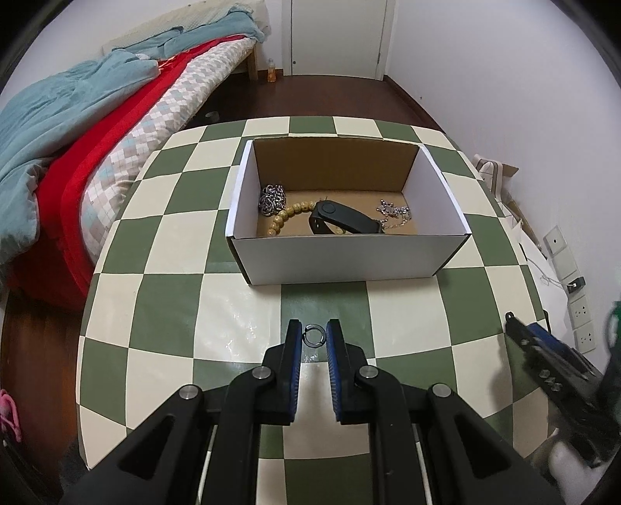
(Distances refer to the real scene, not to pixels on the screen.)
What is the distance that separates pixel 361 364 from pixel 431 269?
14.3cm

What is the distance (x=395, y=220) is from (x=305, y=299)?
0.426 ft

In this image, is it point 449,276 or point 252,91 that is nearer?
point 449,276

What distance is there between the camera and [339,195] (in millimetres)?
254

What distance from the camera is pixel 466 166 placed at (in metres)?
0.313

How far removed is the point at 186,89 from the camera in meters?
0.478

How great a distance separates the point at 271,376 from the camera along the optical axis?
78 mm

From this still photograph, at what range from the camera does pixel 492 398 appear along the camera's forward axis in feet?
0.486

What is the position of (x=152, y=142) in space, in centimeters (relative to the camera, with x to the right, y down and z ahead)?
(-32.2, -24.4, 35.4)

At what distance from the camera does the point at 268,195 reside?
0.239 m

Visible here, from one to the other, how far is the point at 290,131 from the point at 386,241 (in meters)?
0.267

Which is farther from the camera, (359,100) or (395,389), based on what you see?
(359,100)

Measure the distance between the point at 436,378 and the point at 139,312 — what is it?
274mm

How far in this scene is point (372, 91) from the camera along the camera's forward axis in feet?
4.867

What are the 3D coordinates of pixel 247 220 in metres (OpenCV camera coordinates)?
(-0.052, -0.035, 0.184)

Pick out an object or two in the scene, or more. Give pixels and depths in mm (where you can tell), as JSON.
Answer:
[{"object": "bed", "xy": [117, 117]}, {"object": "black band", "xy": [342, 220]}, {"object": "small dark metal ring", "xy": [313, 335]}, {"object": "thin silver chain", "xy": [396, 214]}, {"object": "green-and-cream checked table", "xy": [163, 311], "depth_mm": 184}, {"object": "open white cardboard box", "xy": [349, 255], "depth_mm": 166}]

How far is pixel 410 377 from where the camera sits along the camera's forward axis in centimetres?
16.5

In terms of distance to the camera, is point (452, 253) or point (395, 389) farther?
point (452, 253)
